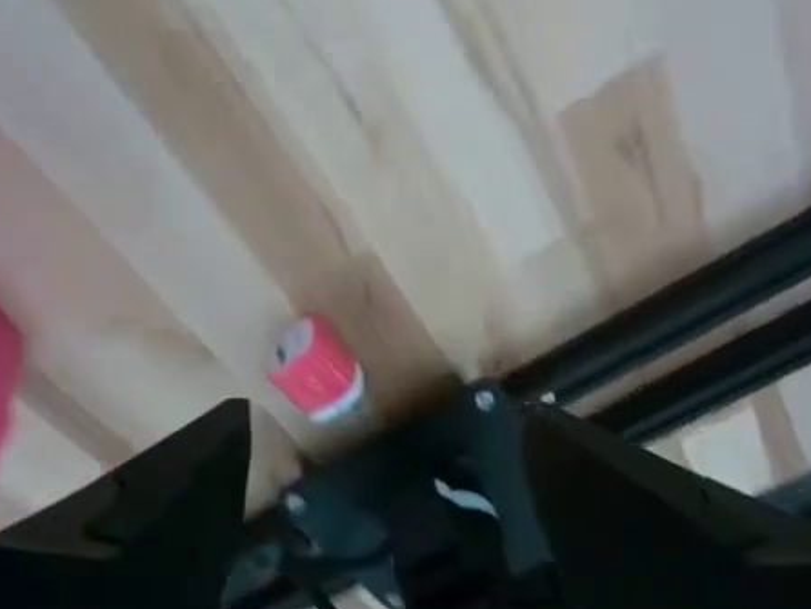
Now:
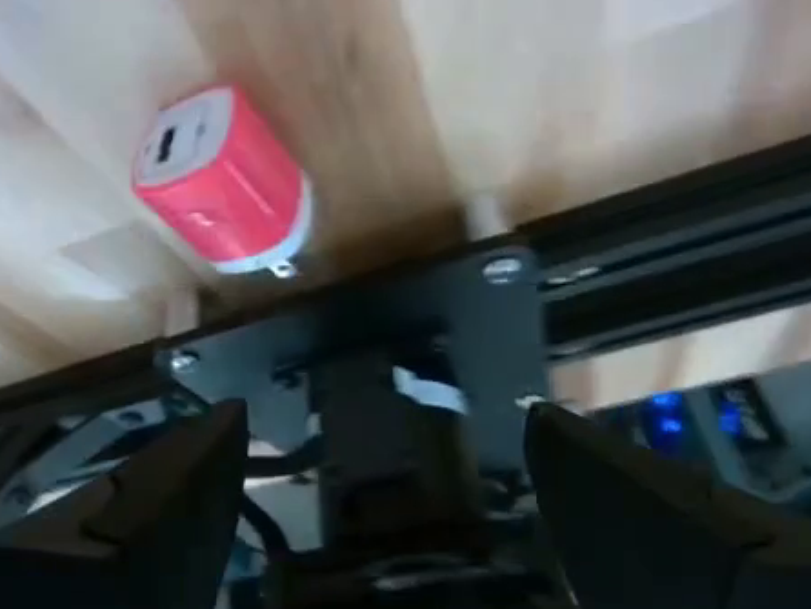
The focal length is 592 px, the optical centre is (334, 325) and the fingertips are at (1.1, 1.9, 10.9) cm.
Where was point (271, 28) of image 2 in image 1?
[325, 291]
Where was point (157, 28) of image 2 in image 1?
[269, 297]
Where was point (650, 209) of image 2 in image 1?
[575, 350]
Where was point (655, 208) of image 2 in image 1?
[578, 348]
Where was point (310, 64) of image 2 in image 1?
[348, 306]
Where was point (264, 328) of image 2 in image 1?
[347, 470]
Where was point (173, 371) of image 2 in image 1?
[290, 513]
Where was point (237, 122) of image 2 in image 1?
[314, 334]
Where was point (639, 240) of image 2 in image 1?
[577, 368]
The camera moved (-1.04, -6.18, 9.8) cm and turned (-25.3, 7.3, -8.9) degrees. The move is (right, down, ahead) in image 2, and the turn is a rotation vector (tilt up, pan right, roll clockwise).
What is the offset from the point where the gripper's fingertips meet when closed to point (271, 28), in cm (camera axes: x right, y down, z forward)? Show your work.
Same point in image 1: (325, 291)
Lens distortion: small
Without the rotation = (325, 291) rotated by (25.3, -7.3, 8.9) degrees = (270, -6)
Parallax in y = -6 - 28 = -34 px
Pixels from centre = -6 - 325 = -331 px
Depth = (focal length · move down - pixels from centre · move ahead) / parallax = (592 · (-6.18) - (-331) · 9.8) / (-34) = (-3658.56 - (-3243.8)) / (-34) = -414.76 / (-34) = 12.2 cm
Right of the camera = (x - centre x) · depth / focal length = (271 - 334) · 12.2 / 592 = -1.3 cm
Down from the camera = (y - centre y) · depth / focal length = (28 - 325) · 12.2 / 592 = -6.1 cm
Offset = (right, down, depth) - fingertips = (-1.3, -6.1, 12.2) - (1.1, 1.9, 10.9) = (-2.4, -8.0, 1.3) cm
If I closed now, would that point be between the fingertips? no
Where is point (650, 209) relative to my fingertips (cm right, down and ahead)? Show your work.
Same point in image 1: (575, 350)
Lens distortion: small
Without the rotation = (575, 350) rotated by (25.3, -7.3, 8.9) degrees = (517, 115)
Parallax in x = 517 - 650 = -133 px
Pixels from centre = 517 - 334 = 183 px
Depth = (focal length · move right - pixels from centre · move ahead) / parallax = (592 · (-1.04) - 183 · 9.8) / (-133) = (-615.68 - 1793.4) / (-133) = -2409.08 / (-133) = 18.1 cm
Right of the camera = (x - centre x) · depth / focal length = (650 - 334) · 18.1 / 592 = 9.7 cm
Down from the camera = (y - centre y) · depth / focal length = (209 - 325) · 18.1 / 592 = -3.5 cm
Offset = (right, down, depth) - fingertips = (9.7, -3.5, 18.1) - (1.1, 1.9, 10.9) = (8.6, -5.4, 7.2) cm
If I closed now, would that point be between the fingertips? no
